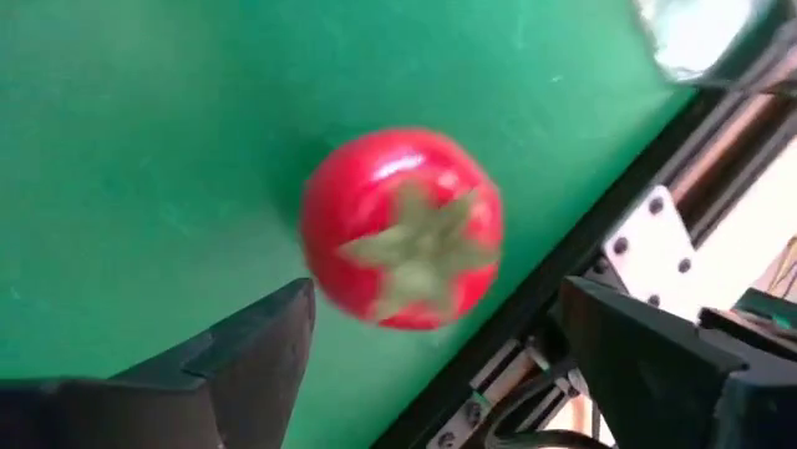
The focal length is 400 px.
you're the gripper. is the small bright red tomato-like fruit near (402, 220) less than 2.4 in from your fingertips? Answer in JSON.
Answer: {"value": true}
